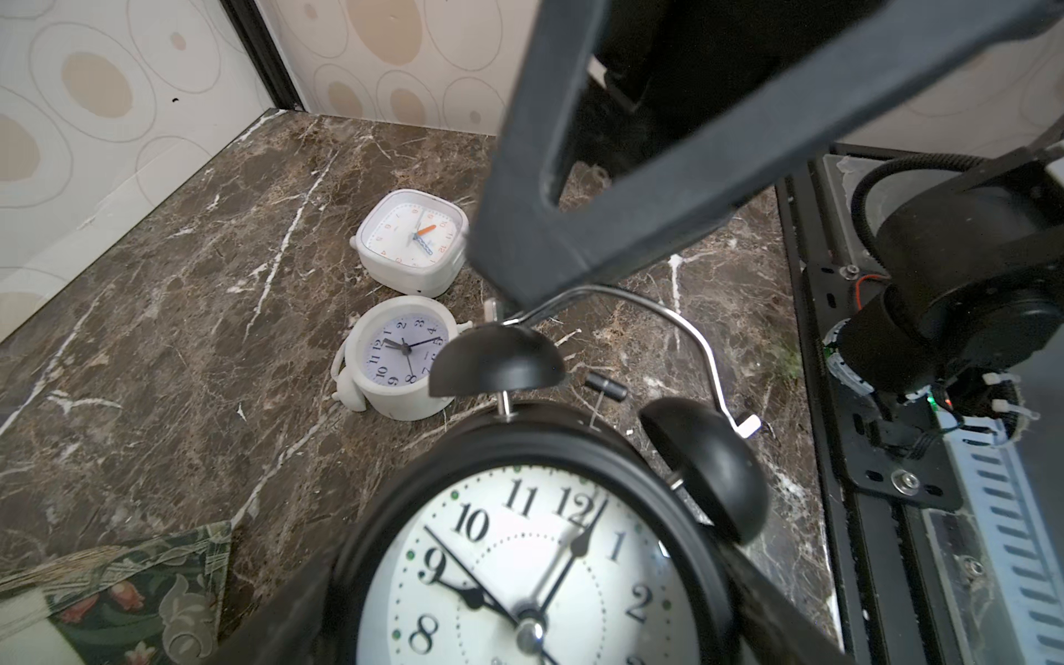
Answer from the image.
The true width of the small white clock seen at column 408, row 241 is 9.8 cm.
